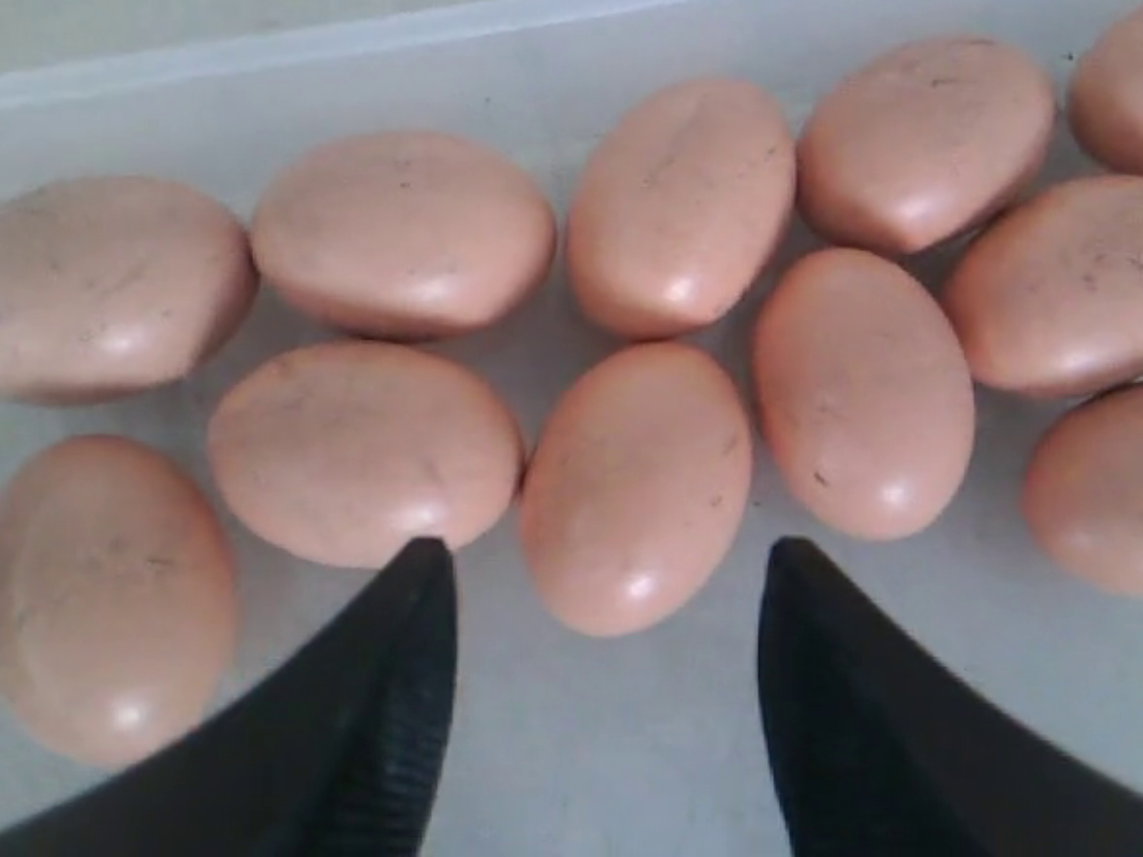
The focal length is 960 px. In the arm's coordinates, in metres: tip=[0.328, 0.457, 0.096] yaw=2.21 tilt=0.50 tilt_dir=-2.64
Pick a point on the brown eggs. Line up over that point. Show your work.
Brown eggs: at (636, 488)
Going straight down, the gripper lands at: (591, 574)
Gap right in the image ≈ 0.007 m
Gap up in the image ≈ 0.015 m
Image right, in the arm's axes = (cos(yaw), sin(yaw)) = (cos(2.21), sin(2.21)) = (-0.597, 0.803)
Image up, in the arm's axes = (-sin(yaw), cos(yaw)) = (-0.803, -0.597)
Move = gap right × image right + gap up × image up = 0.007 × (-0.597, 0.803) + 0.015 × (-0.803, -0.597) = (-0.016, -0.003) m
New position = tip + move = (0.328, 0.457) + (-0.016, -0.003) = (0.312, 0.454) m
Length of the move = √((-0.016)² + (-0.003)²) = 0.016 m
Already lined up (within 0.02 m)? 0.016 < 0.02, so yes
